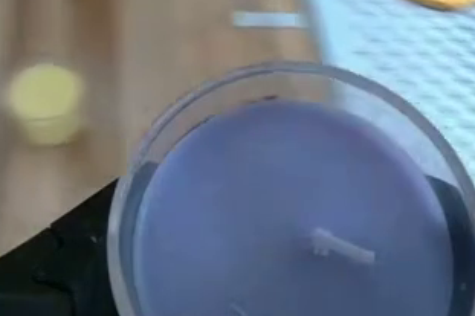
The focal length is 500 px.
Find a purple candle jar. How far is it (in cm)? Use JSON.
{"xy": [301, 257], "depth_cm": 7.1}
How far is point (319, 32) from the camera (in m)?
0.235
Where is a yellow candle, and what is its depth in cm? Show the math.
Location: (46, 89)
Edge pixels: (45, 64), (45, 144)
Apparent size = 144 - 64 = 80 px
Actual size ≈ 5.3 cm
Depth = focal length · actual size / apparent size = 500 · 5.3 / 80 = 33.1 cm
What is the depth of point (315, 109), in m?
0.079
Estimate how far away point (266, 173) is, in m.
0.075
